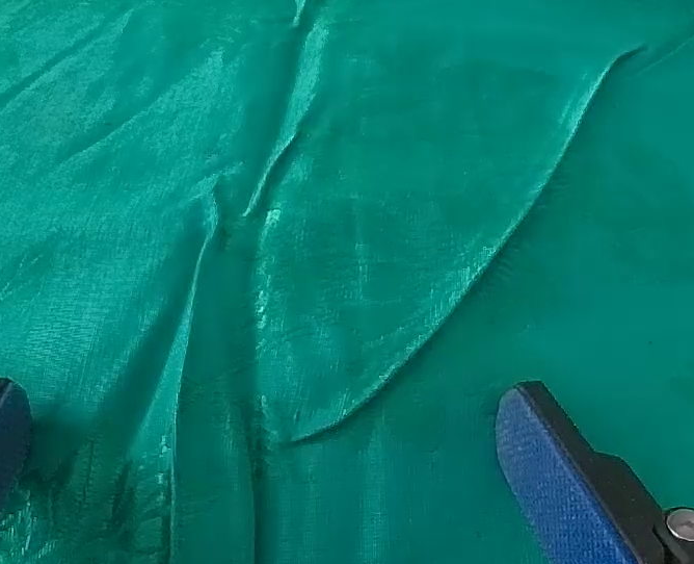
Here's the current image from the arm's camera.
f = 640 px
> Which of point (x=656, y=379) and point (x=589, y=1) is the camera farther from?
Point (x=589, y=1) is the more distant one.
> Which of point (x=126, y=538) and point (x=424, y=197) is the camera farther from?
Point (x=424, y=197) is the more distant one.
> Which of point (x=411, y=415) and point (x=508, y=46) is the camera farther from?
Point (x=508, y=46) is the more distant one.
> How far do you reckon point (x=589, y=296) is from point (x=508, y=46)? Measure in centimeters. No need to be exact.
Around 9 cm, point to point.
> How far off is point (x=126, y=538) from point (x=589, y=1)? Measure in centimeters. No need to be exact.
Somewhere around 22 cm.
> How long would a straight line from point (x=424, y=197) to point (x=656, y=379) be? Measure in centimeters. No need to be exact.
About 7 cm.
